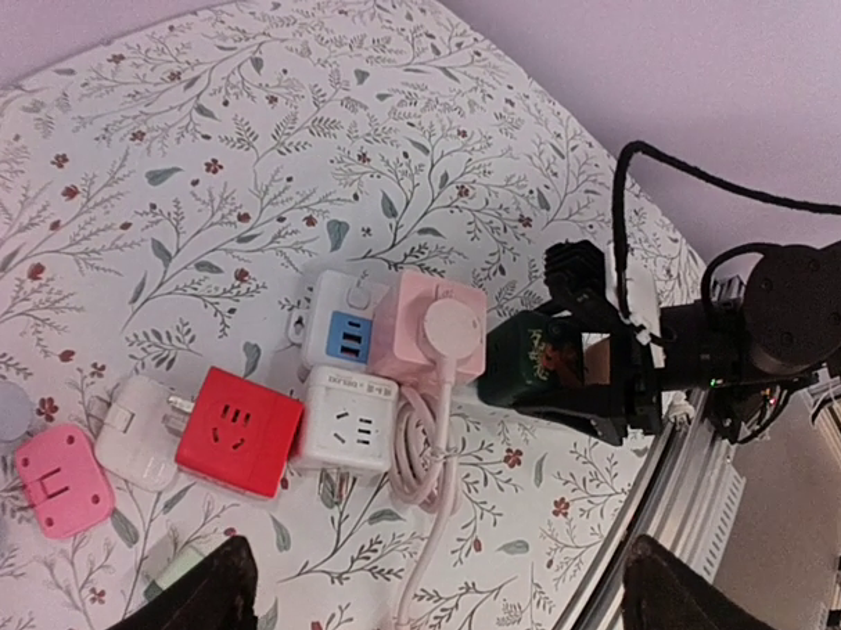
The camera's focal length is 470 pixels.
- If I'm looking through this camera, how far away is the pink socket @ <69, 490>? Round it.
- Looking through the camera, the pink socket @ <69, 490> is about 21 cm away.
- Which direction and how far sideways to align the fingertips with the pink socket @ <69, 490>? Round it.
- To line the gripper up with the pink socket @ <69, 490>, it needs to move 22 cm to the left.
